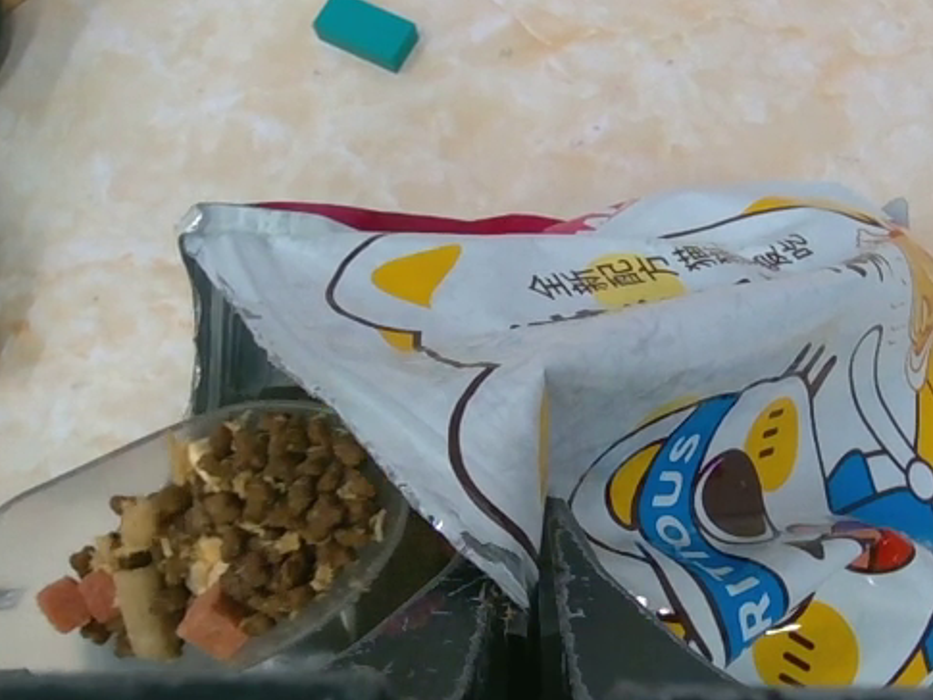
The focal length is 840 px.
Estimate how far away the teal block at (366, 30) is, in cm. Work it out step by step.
Actual size ≈ 5.3 cm
Edge pixels: (321, 11), (411, 50)
Apparent size = √((411 - 321)² + (50 - 11)²) = 98 px
Depth = focal length · actual size / apparent size = 840 · 5.3 / 98 = 45.4 cm
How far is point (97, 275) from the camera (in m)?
0.422
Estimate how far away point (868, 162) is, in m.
0.425
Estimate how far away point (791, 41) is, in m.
0.442
